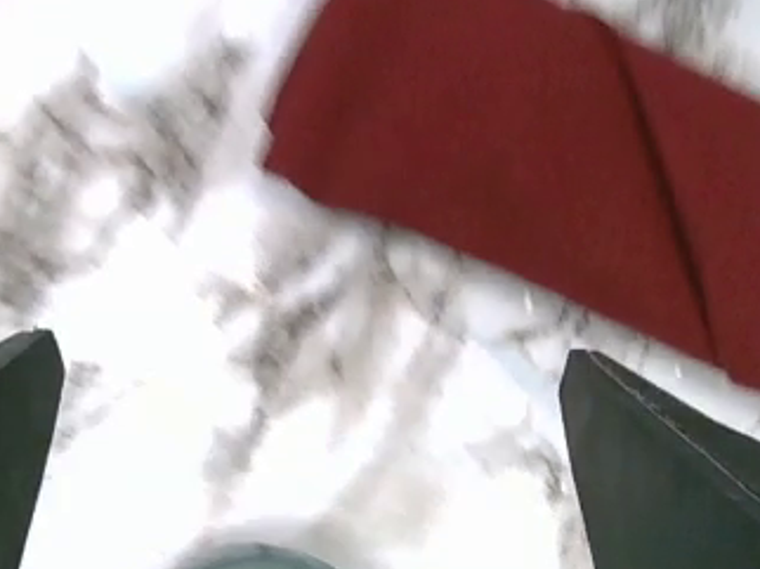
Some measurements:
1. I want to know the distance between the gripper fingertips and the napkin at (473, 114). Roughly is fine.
16 cm, roughly.
